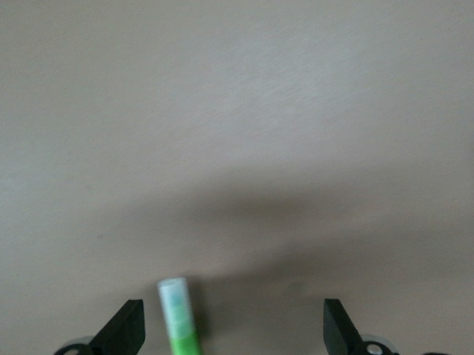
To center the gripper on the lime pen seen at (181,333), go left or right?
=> Left
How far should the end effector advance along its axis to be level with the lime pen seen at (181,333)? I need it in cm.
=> 1.7 cm
